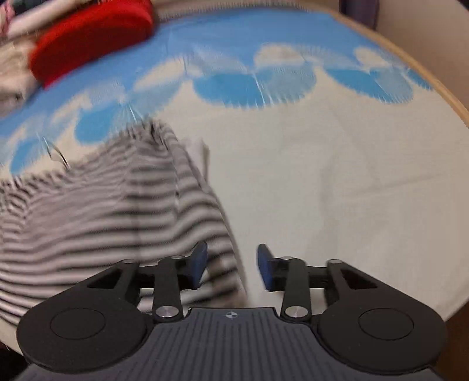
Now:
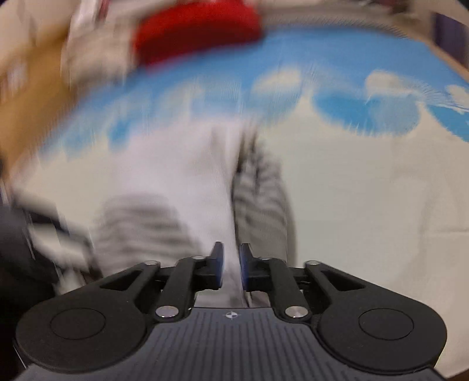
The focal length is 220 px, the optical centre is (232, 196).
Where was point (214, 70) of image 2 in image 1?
[103, 74]
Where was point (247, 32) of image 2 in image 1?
[137, 29]
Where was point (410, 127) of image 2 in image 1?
[304, 92]
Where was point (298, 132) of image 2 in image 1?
[177, 121]
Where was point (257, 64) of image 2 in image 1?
[144, 60]
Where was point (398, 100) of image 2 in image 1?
[291, 68]
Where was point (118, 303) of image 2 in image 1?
on the gripper
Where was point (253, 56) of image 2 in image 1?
[141, 53]
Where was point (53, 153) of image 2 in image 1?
out of view
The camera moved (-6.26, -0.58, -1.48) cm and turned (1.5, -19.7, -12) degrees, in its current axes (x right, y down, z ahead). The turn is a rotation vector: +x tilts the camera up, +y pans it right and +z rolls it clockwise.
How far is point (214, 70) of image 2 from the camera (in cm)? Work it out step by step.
Match in image 1: (103, 74)
Lens distortion: too large to triangulate
Depth by eye ≈ 65.7 cm
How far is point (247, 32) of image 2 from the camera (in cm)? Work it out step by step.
Match in image 1: (137, 29)
Lens distortion: too large to triangulate
Depth by eye ≈ 68.6 cm
